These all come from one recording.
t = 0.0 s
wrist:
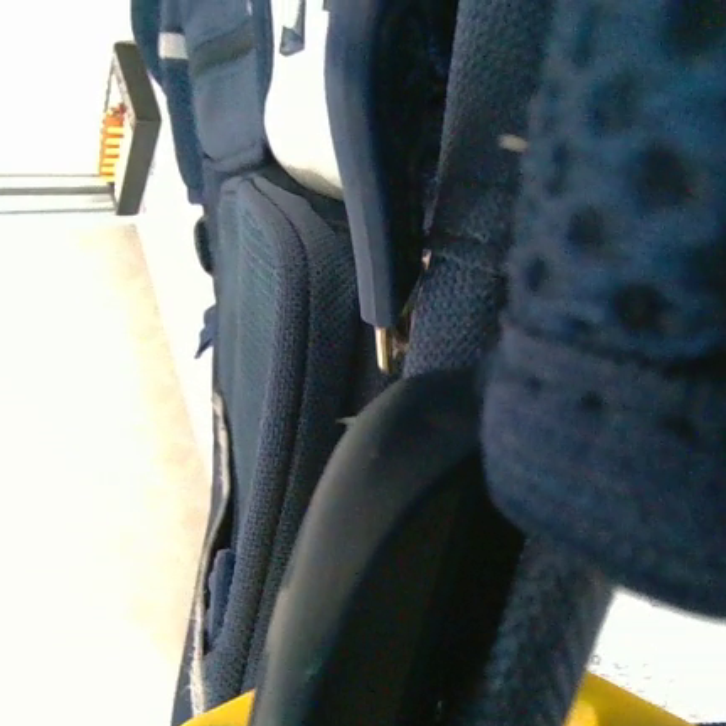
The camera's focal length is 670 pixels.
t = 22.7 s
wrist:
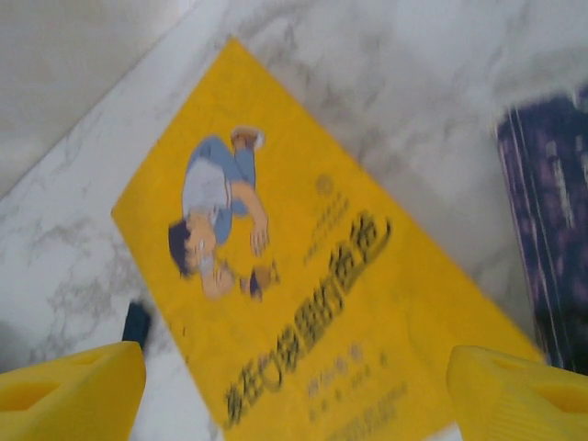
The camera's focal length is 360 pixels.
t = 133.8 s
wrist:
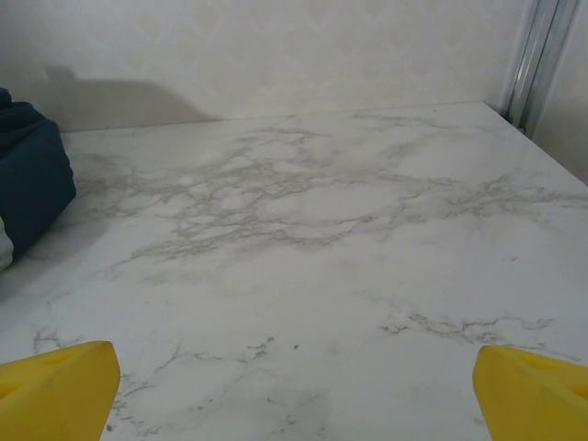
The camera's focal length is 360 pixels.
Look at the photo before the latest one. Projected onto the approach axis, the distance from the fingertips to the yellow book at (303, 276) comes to 7 cm.
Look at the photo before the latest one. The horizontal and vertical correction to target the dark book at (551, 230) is 9 cm to the right and 2 cm up.
